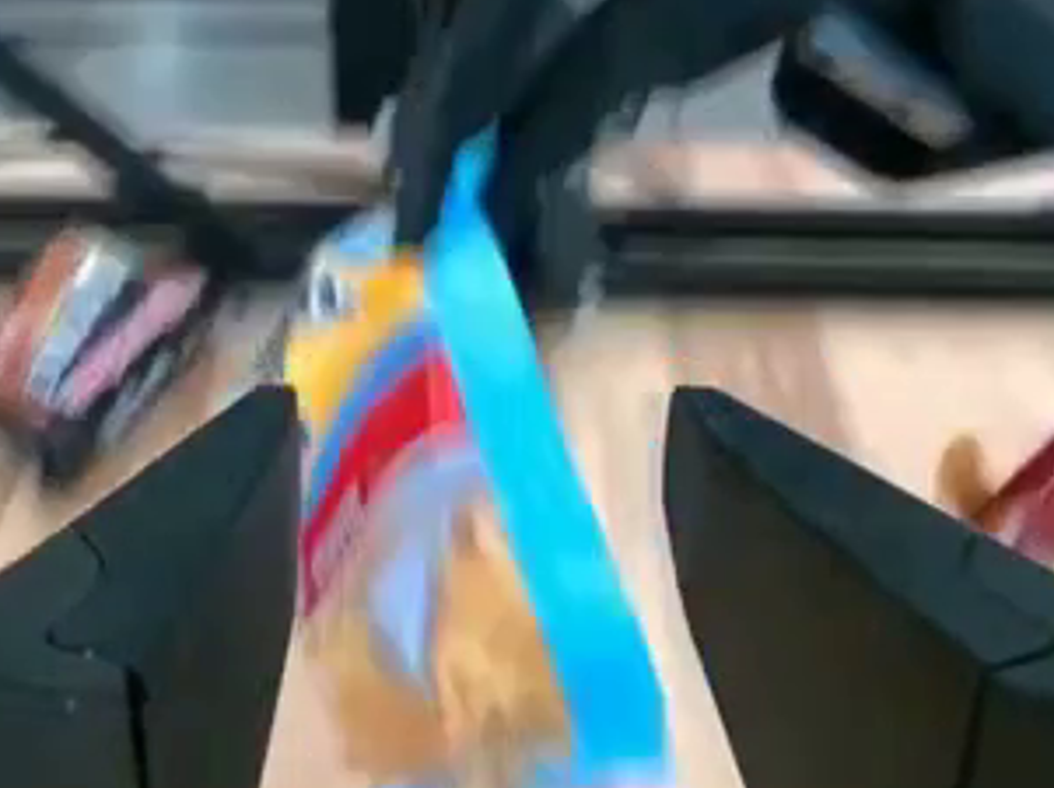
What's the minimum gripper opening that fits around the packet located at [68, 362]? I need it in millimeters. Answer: 115 mm
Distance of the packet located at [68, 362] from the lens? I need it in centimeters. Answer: 52.9 cm
